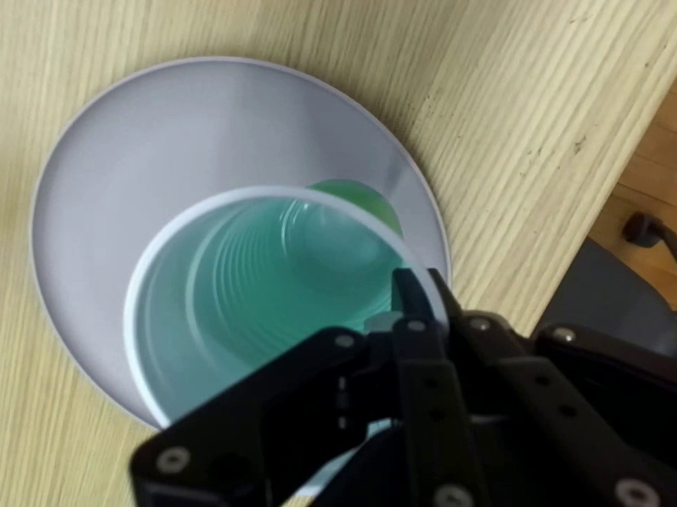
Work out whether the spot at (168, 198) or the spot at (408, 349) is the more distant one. The spot at (168, 198)
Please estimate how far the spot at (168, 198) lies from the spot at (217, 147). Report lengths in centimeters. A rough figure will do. Around 5 cm
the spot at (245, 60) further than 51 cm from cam No
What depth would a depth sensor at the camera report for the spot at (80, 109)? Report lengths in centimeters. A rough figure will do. Around 30 cm
